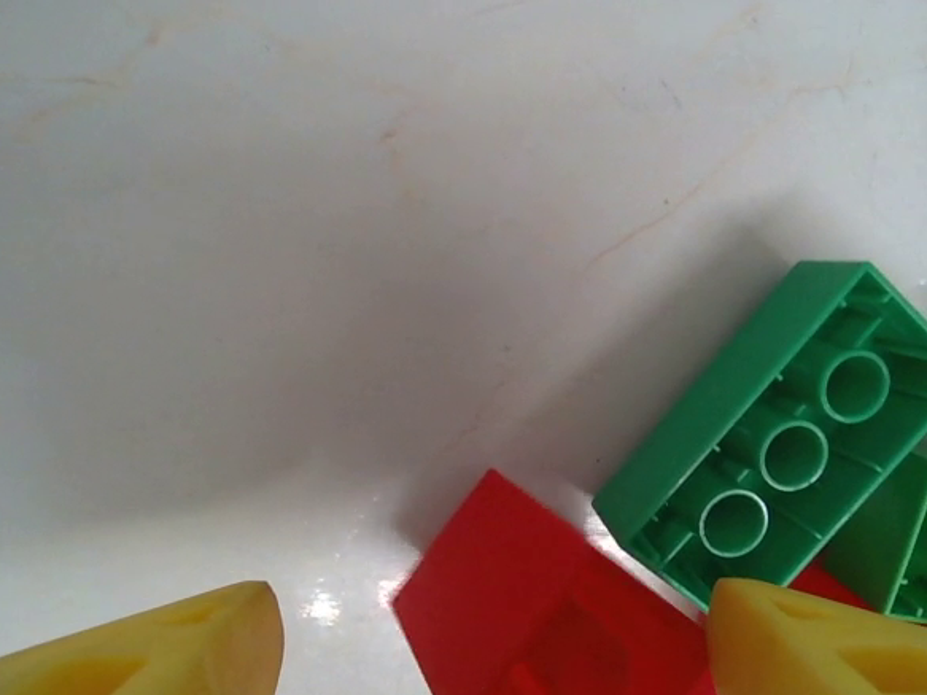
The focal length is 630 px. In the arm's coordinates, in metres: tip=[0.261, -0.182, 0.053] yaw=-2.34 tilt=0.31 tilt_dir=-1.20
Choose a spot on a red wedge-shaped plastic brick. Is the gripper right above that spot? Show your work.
Red wedge-shaped plastic brick: at (530, 636)
Spot straight below the gripper: (479, 561)
Gap right in the picture ≈ 0.006 m
Gap up in the picture ≈ -0.004 m
Picture right, in the arm's axes = (cos(yaw), sin(yaw)) = (cos(-2.34), sin(-2.34)) = (-0.696, -0.718)
Picture up, in the arm's axes = (-sin(yaw), cos(yaw)) = (0.718, -0.696)
Move = gap right × picture right + gap up × picture up = 0.006 × (-0.696, -0.718) + (-0.004) × (0.718, -0.696) = (-0.007, -0.002) m
Goal = tip + move = (0.261, -0.182) + (-0.007, -0.002) = (0.254, -0.184) m
Distance to move = √((-0.007)² + (-0.002)²) = 0.007 m
Lined up (within 0.02 m)? 0.007 < 0.02, so yes
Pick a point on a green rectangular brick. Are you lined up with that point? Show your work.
Green rectangular brick: at (784, 430)
Spot straight below the gripper: (479, 561)
Gap right in the picture ≈ 0.056 m
Gap up in the picture ≈ 0.022 m
Picture right, in the arm's axes = (cos(yaw), sin(yaw)) = (cos(-2.34), sin(-2.34)) = (-0.696, -0.718)
Picture up, in the arm's axes = (-sin(yaw), cos(yaw)) = (0.718, -0.696)
Move = gap right × picture right + gap up × picture up = 0.056 × (-0.696, -0.718) + 0.022 × (0.718, -0.696) = (-0.023, -0.056) m
Goal = tip + move = (0.261, -0.182) + (-0.023, -0.056) = (0.238, -0.238) m
Distance to move = √((-0.023)² + (-0.056)²) = 0.061 m
Lined up (within 0.02 m)? 0.061 ≥ 0.02, so no
